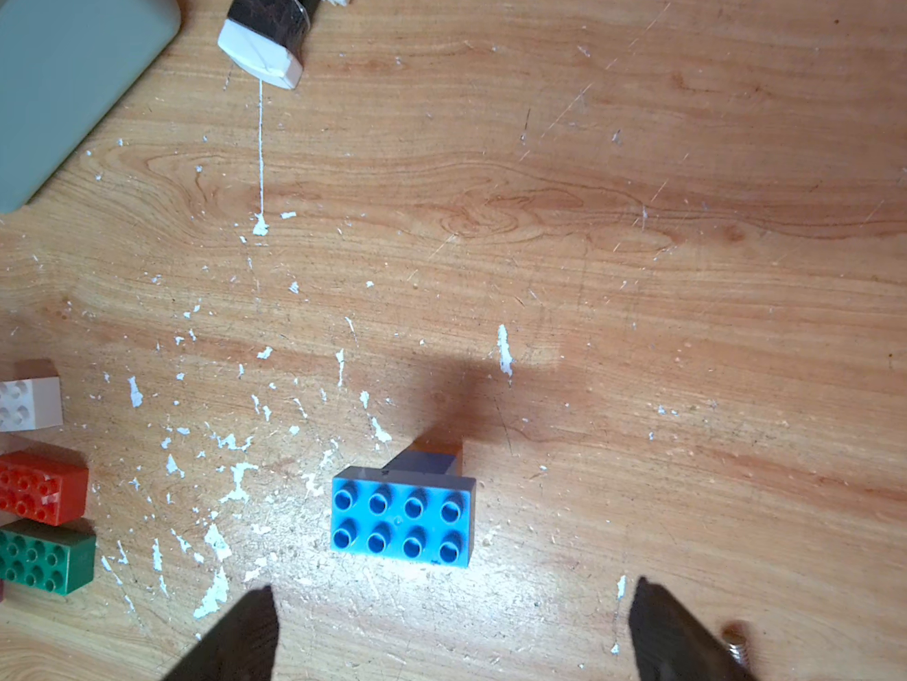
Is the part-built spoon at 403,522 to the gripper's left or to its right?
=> left
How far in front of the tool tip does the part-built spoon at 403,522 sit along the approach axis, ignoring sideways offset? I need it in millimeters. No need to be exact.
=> around 88 mm
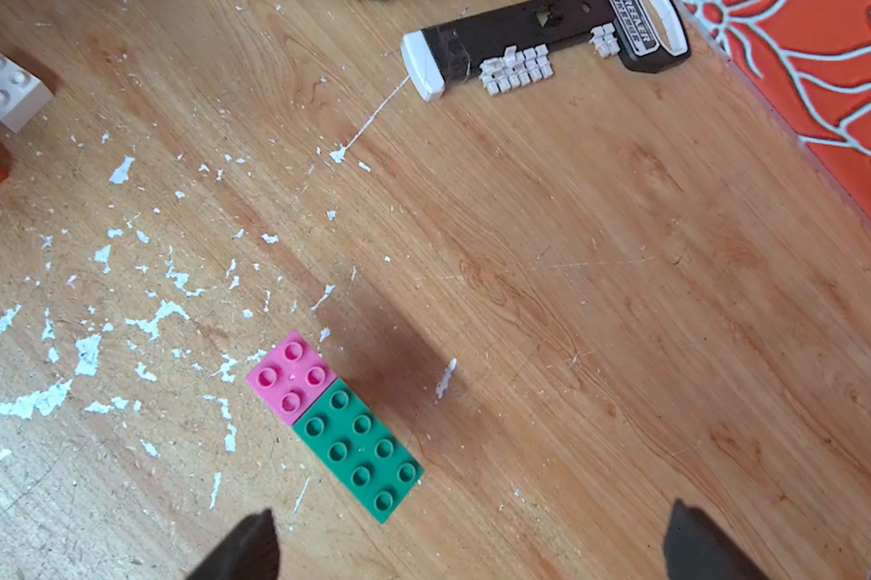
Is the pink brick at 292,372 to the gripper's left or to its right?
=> left
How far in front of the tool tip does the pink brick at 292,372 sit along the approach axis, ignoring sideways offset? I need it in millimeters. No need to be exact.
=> around 142 mm
